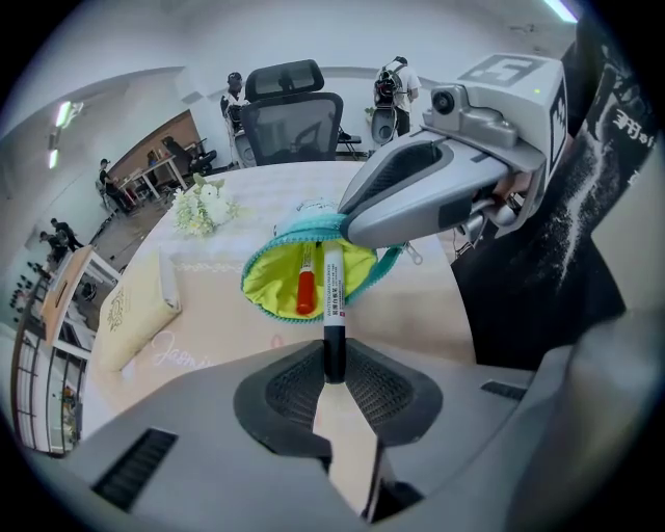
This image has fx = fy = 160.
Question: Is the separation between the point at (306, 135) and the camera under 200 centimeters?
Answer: yes

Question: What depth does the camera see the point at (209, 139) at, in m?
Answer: Estimated at 2.099 meters.

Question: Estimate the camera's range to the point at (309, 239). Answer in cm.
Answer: The depth is 10.6 centimeters.

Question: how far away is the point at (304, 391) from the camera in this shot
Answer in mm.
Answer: Somewhere near 61 millimeters.

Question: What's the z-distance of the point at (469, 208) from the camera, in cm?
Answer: 8.5 centimeters.

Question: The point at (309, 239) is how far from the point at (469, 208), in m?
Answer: Just about 0.115 meters.

